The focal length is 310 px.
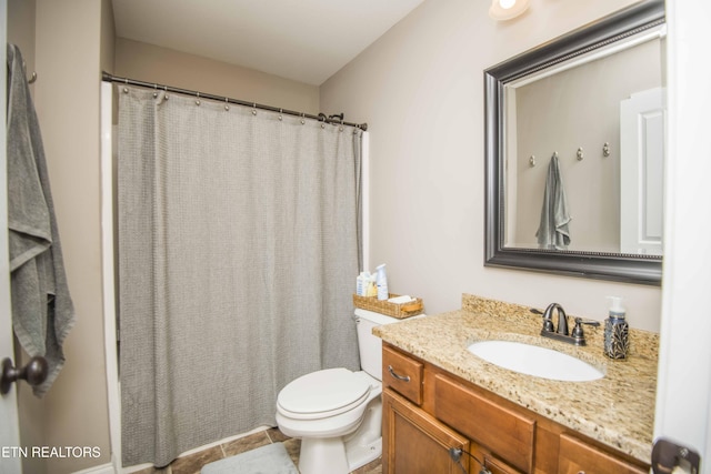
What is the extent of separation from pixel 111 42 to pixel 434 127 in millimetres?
2042

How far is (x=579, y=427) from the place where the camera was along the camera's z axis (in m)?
0.65

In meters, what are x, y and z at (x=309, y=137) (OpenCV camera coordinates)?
(-0.30, -0.66, 2.05)

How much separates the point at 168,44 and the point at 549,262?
281 centimetres

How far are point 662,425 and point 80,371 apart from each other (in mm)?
2027

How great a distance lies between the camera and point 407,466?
3.66ft

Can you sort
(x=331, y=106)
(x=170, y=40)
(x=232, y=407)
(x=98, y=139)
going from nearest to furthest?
(x=98, y=139), (x=232, y=407), (x=170, y=40), (x=331, y=106)

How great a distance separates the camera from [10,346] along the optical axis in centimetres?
71

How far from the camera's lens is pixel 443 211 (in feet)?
5.50

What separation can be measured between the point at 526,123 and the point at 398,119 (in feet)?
2.74

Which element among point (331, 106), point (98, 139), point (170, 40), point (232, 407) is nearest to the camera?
point (98, 139)

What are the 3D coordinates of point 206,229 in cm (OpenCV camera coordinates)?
(-84, -4, 175)

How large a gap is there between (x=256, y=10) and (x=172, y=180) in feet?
3.72

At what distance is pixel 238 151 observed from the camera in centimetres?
183

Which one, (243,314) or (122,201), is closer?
(122,201)

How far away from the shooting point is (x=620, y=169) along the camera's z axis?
1058 millimetres

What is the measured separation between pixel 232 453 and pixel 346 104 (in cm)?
247

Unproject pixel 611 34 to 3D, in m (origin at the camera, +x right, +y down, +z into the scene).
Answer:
(0.86, -0.68, 1.04)

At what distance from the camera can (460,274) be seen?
1600 millimetres

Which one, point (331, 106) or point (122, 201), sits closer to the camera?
point (122, 201)

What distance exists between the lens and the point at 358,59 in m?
2.34

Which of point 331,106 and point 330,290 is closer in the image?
point 330,290

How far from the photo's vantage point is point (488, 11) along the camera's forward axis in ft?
4.66
